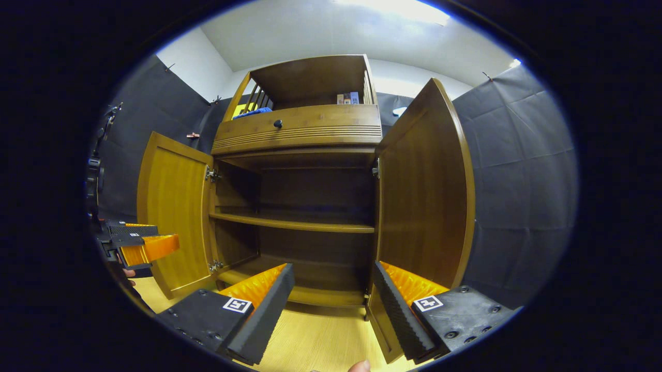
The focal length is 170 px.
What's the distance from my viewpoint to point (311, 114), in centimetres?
44.3 centimetres

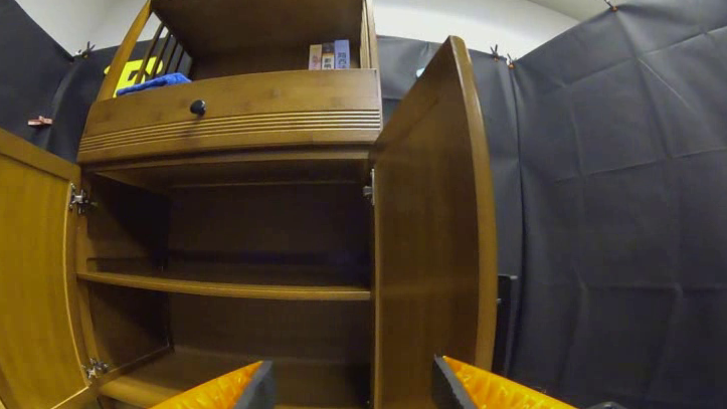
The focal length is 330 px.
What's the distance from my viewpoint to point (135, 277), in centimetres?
46.2 centimetres

